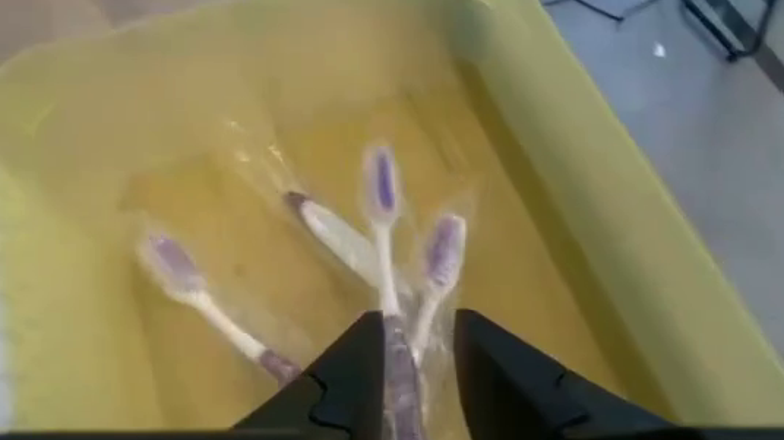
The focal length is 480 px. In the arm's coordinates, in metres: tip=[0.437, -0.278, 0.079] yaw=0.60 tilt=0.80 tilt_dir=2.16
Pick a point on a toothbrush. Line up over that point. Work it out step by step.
Toothbrush: at (168, 262)
Going straight down, the gripper lands at: (412, 365)
Gap right in the image ≈ -0.093 m
Gap up in the image ≈ 0.042 m
Image right, in the arm's axes = (cos(yaw), sin(yaw)) = (cos(0.60), sin(0.60)) = (0.825, 0.565)
Image up, in the arm's axes = (-sin(yaw), cos(yaw)) = (-0.565, 0.825)
Move = gap right × image right + gap up × image up = -0.093 × (0.825, 0.565) + 0.042 × (-0.565, 0.825) = (-0.100, -0.018) m
New position = tip + move = (0.437, -0.278) + (-0.100, -0.018) = (0.337, -0.296) m
Distance to move = √((-0.100)² + (-0.018)²) = 0.102 m
Lined up already (within 0.02 m)? 0.102 ≥ 0.02, so no
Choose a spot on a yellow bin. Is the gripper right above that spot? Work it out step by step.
Yellow bin: at (161, 120)
Going straight down, the gripper lands at: (412, 365)
Gap right in the image ≈ -0.106 m
Gap up in the image ≈ 0.106 m
Image right, in the arm's axes = (cos(yaw), sin(yaw)) = (cos(0.60), sin(0.60)) = (0.825, 0.565)
Image up, in the arm's axes = (-sin(yaw), cos(yaw)) = (-0.565, 0.825)
Move = gap right × image right + gap up × image up = -0.106 × (0.825, 0.565) + 0.106 × (-0.565, 0.825) = (-0.147, 0.028) m
New position = tip + move = (0.437, -0.278) + (-0.147, 0.028) = (0.290, -0.250) m
Distance to move = √((-0.147)² + 0.028²) = 0.150 m
Lined up (within 0.02 m)? 0.150 ≥ 0.02, so no
